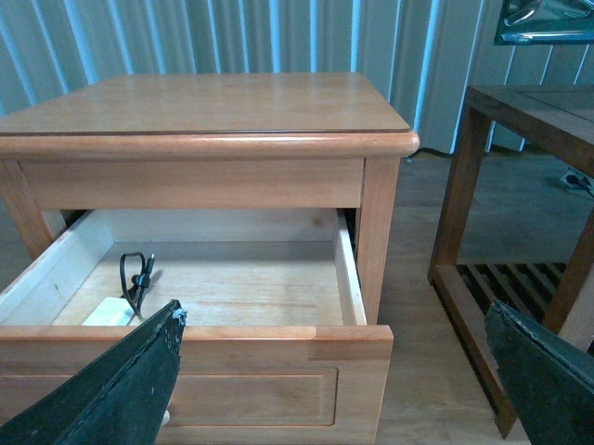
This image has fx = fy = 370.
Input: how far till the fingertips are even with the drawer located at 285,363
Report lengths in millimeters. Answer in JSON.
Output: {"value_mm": 113}
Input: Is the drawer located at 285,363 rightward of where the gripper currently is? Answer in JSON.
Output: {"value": false}
